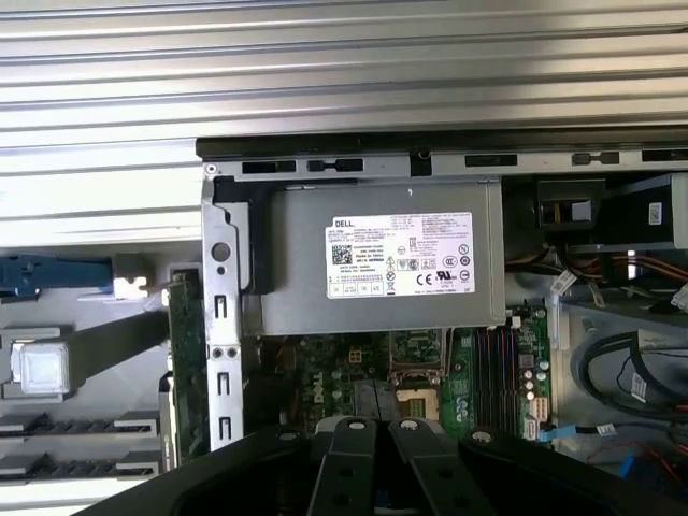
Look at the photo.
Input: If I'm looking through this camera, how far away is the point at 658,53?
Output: 37.4 centimetres
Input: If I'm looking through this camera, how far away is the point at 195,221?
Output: 37.8 centimetres
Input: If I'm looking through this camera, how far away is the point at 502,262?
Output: 22.5 centimetres
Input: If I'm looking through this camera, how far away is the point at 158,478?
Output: 8.6 centimetres
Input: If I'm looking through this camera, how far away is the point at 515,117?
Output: 37.6 centimetres
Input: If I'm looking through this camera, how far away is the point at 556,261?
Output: 37.0 centimetres
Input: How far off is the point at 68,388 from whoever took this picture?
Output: 23.5 centimetres
